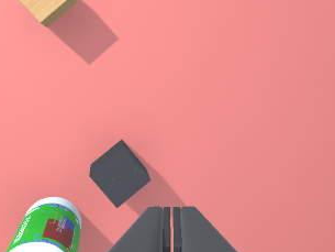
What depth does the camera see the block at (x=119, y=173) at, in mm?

Around 304 mm.

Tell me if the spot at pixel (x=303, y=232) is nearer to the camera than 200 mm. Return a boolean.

False

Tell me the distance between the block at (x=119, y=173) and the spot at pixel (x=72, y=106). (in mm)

Around 72 mm.

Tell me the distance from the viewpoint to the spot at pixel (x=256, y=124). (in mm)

Around 354 mm.

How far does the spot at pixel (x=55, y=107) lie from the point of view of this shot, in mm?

Around 321 mm.

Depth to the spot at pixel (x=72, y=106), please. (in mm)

Around 323 mm.

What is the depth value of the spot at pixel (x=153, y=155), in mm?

Around 342 mm.

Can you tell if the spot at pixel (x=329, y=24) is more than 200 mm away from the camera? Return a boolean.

True

